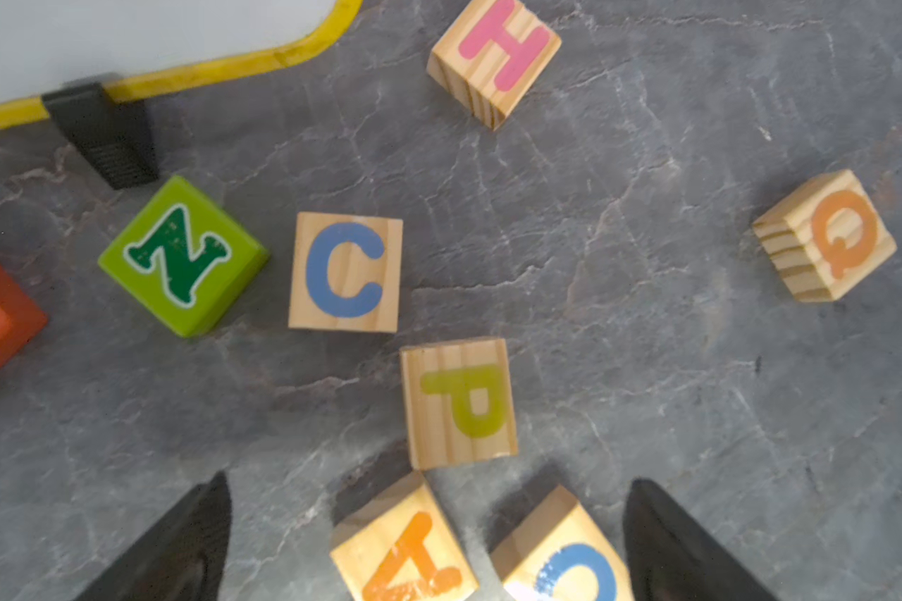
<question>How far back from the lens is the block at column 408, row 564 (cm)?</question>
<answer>12.5</answer>
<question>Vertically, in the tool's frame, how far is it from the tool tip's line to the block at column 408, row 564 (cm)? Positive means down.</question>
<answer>3.9</answer>
